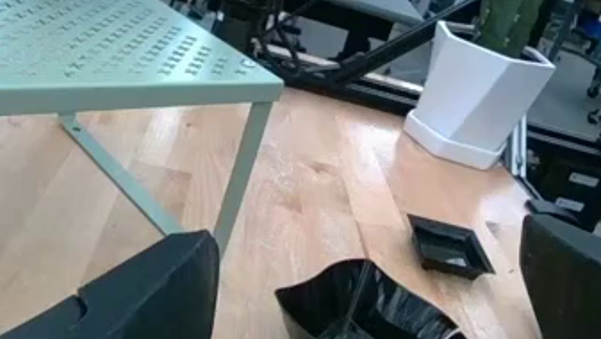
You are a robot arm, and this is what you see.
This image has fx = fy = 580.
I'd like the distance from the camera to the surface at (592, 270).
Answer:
Roughly 3.3 inches from the viewpoint.
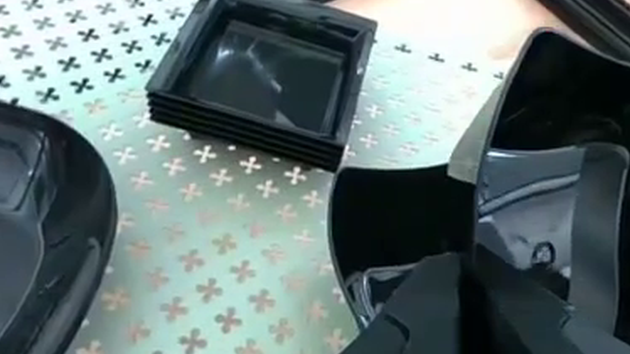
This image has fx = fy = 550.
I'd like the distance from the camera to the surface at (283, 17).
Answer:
Roughly 8.0 inches from the viewpoint.
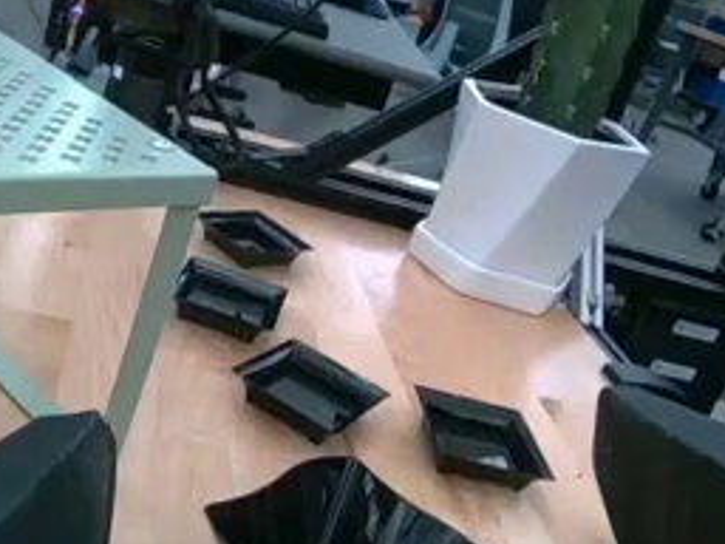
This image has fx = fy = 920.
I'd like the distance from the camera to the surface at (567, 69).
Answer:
Roughly 27.0 inches from the viewpoint.
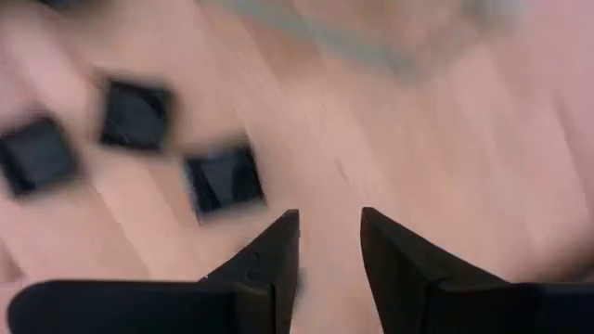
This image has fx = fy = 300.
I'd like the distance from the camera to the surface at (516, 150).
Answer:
Roughly 11.6 inches from the viewpoint.
